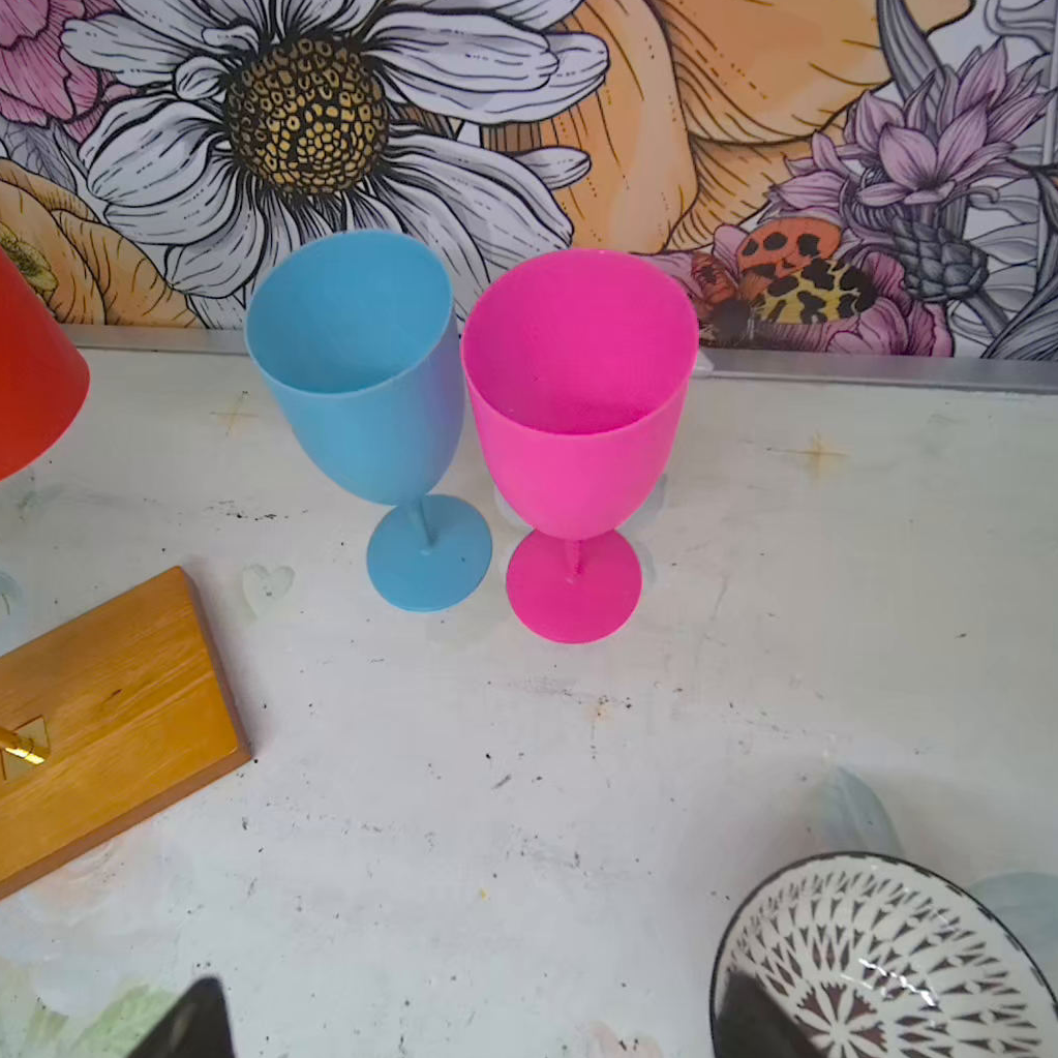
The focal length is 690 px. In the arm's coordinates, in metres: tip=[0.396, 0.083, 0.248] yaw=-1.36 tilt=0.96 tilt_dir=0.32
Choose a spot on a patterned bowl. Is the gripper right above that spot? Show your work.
Patterned bowl: pixel (900, 975)
Going straight down, the gripper lands at: (541, 1009)
Offset right in the image ≈ 0.142 m
Offset up in the image ≈ 0.010 m
Image right, in the arm's axes = (cos(yaw), sin(yaw)) = (cos(-1.36), sin(-1.36)) = (0.209, -0.978)
Image up, in the arm's axes = (-sin(yaw), cos(yaw)) = (0.978, 0.209)
Move = offset right · image right + offset up · image up = 0.142 · (0.209, -0.978) + 0.010 · (0.978, 0.209) = (0.039, -0.137) m
Goal = tip + move = (0.396, 0.083) + (0.039, -0.137) = (0.435, -0.054) m
Length of the move = √(0.039² + (-0.137)²) = 0.142 m
Lined up (within 0.02 m)? 0.142 ≥ 0.02, so no
